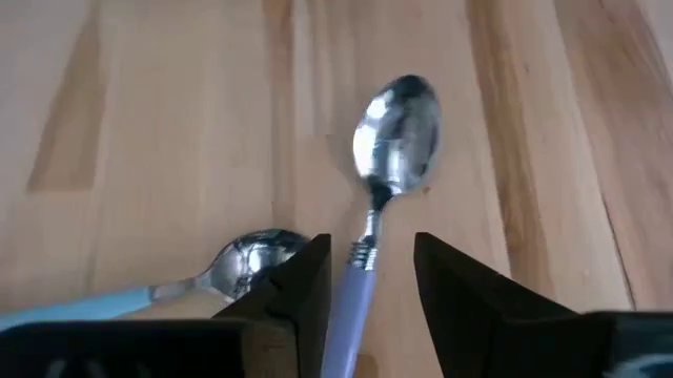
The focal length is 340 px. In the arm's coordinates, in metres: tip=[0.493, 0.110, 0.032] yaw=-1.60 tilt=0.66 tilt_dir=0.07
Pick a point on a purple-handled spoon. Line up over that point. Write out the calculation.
Purple-handled spoon: pixel (362, 252)
Where the gripper would land: (374, 258)
Error right in the image ≈ -0.005 m
Error up in the image ≈ 0.003 m
Image right, in the arm's axes = (cos(yaw), sin(yaw)) = (cos(-1.60), sin(-1.60)) = (-0.029, -1.000)
Image up, in the arm's axes = (-sin(yaw), cos(yaw)) = (1.000, -0.029)
Move = error right · image right + error up · image up = -0.005 · (-0.029, -1.000) + 0.003 · (1.000, -0.029) = (0.003, 0.005) m
Goal = tip + move = (0.493, 0.110) + (0.003, 0.005) = (0.496, 0.115) m
Length of the move = √(0.003² + 0.005²) = 0.006 m
Lined up already (within 0.02 m)? 0.006 < 0.02, so yes
